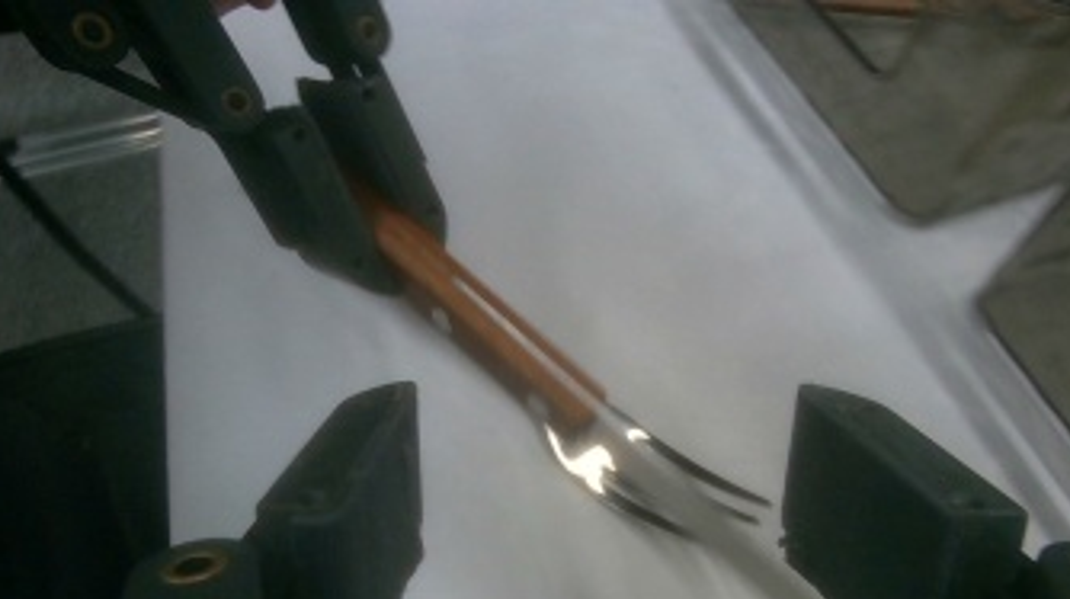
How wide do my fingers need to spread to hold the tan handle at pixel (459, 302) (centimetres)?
1.2 cm
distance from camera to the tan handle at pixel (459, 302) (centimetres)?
14.6 cm
